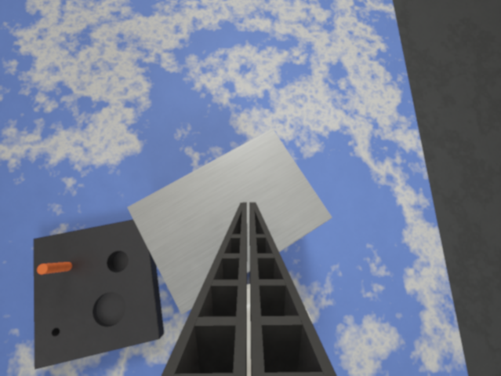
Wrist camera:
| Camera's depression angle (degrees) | 76 degrees |
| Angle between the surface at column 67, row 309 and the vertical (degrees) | 90 degrees |
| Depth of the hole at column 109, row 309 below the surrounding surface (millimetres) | 5 mm |
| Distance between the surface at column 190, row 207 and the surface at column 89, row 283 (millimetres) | 115 mm |
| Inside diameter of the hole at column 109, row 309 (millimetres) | 25 mm |
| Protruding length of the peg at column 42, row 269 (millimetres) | 26 mm |
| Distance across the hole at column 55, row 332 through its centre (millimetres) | 6 mm |
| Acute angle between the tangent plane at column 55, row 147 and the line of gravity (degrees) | 90 degrees |
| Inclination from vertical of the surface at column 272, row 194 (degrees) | 90 degrees |
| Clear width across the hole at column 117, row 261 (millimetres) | 17 mm |
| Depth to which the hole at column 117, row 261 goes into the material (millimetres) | 11 mm |
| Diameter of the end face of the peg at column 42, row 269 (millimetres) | 7 mm |
